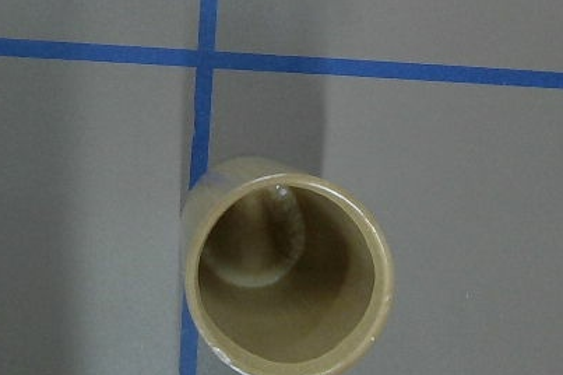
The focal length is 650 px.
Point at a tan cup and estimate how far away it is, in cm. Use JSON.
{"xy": [287, 258], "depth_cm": 37.1}
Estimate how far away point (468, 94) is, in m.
0.388
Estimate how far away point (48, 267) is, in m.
0.370
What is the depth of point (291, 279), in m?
0.359
